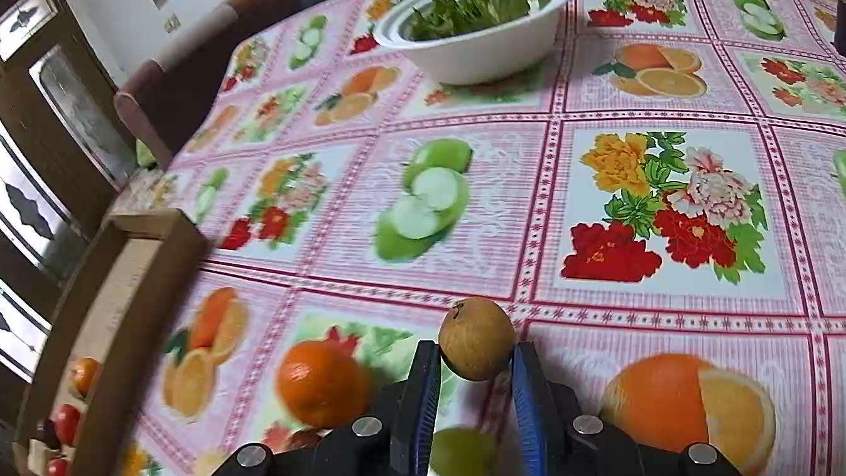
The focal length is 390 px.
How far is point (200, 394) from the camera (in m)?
0.17
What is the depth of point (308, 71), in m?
0.38
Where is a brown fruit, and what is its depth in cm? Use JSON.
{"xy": [475, 335], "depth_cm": 11.9}
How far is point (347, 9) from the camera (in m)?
0.39
